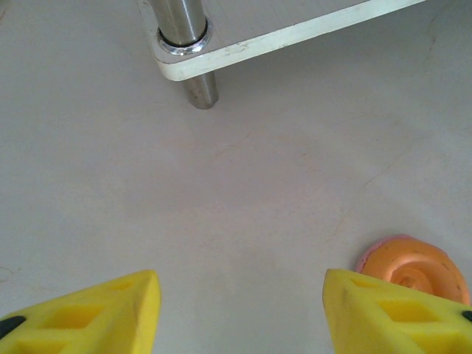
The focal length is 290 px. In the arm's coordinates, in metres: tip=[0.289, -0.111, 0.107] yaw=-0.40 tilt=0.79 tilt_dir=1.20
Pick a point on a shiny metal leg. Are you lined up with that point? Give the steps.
Shiny metal leg: pixel (182, 22)
Spot straight below the gripper: (245, 282)
Offset right in the picture: about -0.028 m
Offset up in the picture: about 0.121 m
Picture right, in the arm's axes = (cos(yaw), sin(yaw)) = (cos(-0.40), sin(-0.40)) = (0.921, -0.389)
Picture up, in the arm's axes = (-sin(yaw), cos(yaw)) = (0.389, 0.921)
Move = offset right * picture right + offset up * picture up = -0.028 * (0.921, -0.389) + 0.121 * (0.389, 0.921) = (0.021, 0.122) m
Goal = tip + move = (0.289, -0.111) + (0.021, 0.122) = (0.310, 0.011) m
Length of the move = sqrt(0.021^2 + 0.122^2) = 0.124 m
Lined up (within 0.02 m)? 0.124 >= 0.02, so no
